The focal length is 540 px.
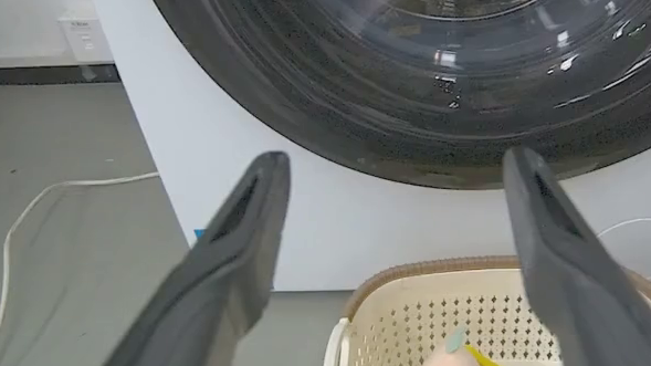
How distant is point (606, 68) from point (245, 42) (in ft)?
0.908

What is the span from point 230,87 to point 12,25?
2.943ft

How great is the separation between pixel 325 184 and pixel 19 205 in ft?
2.021

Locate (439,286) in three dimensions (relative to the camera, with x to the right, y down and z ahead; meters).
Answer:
(0.109, 0.101, 0.524)

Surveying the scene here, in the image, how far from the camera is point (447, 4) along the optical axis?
1.436ft

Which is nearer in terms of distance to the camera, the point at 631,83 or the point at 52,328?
the point at 631,83

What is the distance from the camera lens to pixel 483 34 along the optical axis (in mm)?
442

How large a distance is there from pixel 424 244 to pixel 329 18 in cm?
27.0

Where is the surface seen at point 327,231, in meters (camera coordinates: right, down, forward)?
(0.002, 0.052, 0.586)

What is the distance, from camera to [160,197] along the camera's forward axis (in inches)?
35.02

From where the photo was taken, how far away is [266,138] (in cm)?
51.0

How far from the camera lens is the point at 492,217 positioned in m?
0.544

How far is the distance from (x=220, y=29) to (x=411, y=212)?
0.265 meters

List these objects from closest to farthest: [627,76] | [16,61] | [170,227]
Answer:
[627,76] < [170,227] < [16,61]

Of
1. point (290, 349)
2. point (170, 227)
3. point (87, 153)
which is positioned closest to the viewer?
point (290, 349)

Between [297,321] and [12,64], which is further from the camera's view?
[12,64]

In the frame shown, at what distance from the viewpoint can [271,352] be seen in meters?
0.652

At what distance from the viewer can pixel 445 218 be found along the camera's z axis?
554 mm

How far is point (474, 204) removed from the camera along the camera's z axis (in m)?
0.534

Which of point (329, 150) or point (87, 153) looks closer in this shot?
point (329, 150)

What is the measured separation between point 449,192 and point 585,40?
0.198 metres

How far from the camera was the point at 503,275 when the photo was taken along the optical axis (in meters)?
0.512

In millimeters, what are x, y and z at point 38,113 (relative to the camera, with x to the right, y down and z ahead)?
(-559, -139, 1132)
